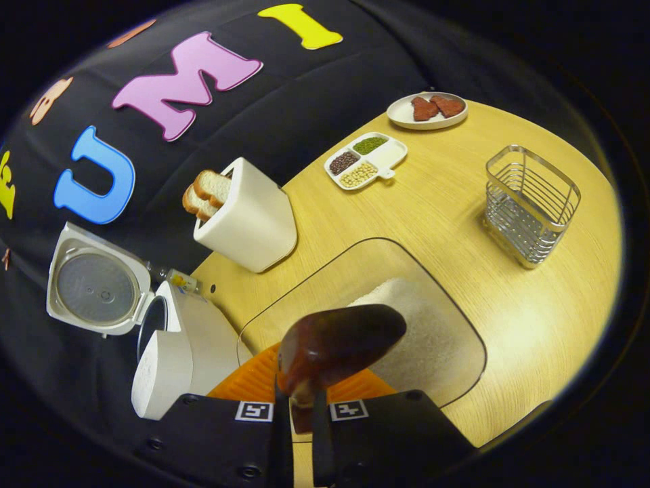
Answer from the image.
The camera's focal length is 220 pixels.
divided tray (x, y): (365, 160)
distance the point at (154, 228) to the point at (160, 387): 592mm.
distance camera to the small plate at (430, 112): 361mm.
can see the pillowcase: False.
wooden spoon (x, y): (337, 343)
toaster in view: True.
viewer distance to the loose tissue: Not in view.
